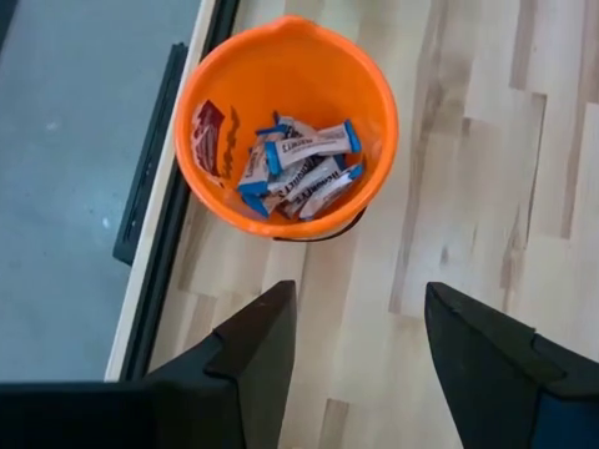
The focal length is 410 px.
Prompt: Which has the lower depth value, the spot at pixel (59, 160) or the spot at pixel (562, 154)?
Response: the spot at pixel (562, 154)

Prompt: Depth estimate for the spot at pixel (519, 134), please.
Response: 16.8 inches

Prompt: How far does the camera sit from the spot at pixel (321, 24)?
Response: 18.1 inches

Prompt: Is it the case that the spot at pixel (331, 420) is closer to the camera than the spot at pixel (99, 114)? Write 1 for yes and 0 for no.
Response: 1

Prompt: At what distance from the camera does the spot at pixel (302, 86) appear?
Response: 14.9 inches

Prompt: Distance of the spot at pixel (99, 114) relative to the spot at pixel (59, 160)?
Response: 7.8 inches

